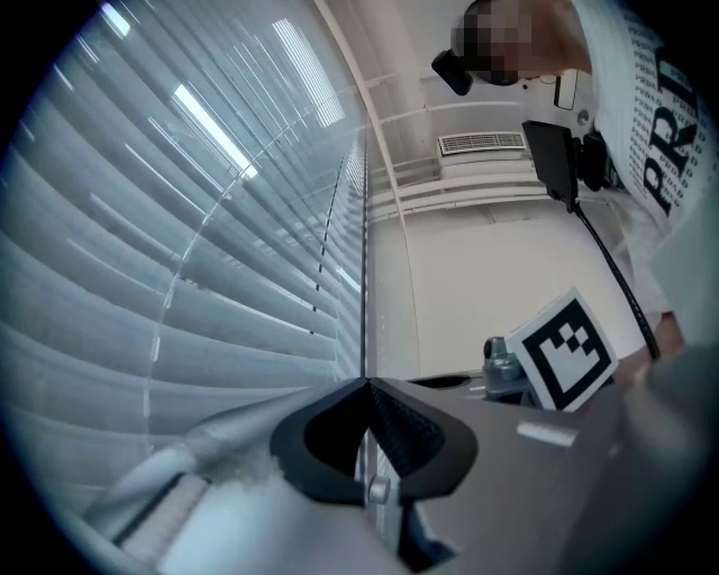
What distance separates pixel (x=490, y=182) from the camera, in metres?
1.23 metres
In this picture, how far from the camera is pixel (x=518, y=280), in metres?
1.24 metres
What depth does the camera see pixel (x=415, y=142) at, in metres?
1.23 metres
